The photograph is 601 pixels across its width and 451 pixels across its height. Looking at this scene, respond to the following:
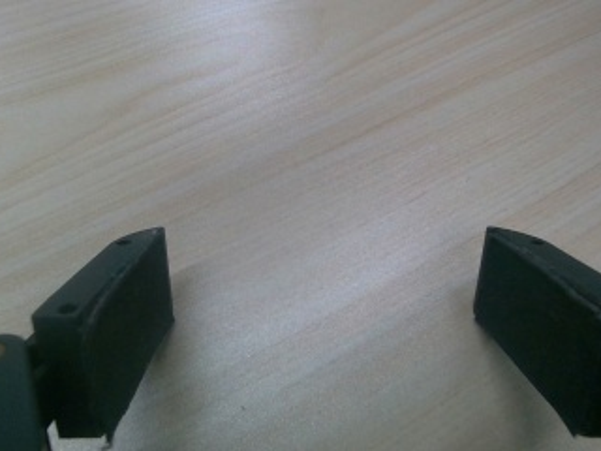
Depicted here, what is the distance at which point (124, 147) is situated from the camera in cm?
13.4

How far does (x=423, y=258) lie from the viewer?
0.390ft

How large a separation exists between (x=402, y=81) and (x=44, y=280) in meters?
0.137

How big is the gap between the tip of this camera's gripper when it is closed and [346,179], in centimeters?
3.0

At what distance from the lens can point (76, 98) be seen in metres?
0.143

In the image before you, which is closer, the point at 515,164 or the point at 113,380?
the point at 113,380

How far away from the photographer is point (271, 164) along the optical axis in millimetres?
133

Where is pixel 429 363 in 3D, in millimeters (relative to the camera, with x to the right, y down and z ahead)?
(33, 35, 105)

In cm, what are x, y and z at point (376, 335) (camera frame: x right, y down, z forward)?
(2.0, 2.9, 10.7)

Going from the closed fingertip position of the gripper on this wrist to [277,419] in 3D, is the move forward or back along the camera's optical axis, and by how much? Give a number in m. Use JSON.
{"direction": "back", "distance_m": 0.017}

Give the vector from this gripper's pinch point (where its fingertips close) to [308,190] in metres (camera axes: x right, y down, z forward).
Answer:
(-0.002, -0.018, 0.015)

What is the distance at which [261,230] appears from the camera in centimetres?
12.1

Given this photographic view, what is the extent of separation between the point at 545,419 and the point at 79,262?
12.8cm

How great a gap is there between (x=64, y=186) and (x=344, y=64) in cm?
10.8

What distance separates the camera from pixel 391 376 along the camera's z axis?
10.3cm

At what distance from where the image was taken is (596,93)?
15.5 centimetres

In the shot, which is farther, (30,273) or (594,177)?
(594,177)

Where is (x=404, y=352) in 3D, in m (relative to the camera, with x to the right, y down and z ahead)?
(0.027, 0.033, 0.106)

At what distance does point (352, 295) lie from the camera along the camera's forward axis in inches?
4.43

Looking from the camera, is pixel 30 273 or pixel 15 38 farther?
pixel 15 38

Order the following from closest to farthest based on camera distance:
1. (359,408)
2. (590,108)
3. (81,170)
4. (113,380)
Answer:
(113,380)
(359,408)
(81,170)
(590,108)

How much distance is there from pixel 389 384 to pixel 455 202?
6.0 centimetres

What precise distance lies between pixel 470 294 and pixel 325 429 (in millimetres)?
53

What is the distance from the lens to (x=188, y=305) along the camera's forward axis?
0.109 metres

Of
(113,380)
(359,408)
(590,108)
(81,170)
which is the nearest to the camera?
(113,380)

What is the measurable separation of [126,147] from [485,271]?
11.3 centimetres

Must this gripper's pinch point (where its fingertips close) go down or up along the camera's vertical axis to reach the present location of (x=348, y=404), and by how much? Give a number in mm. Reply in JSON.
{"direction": "down", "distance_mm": 36}
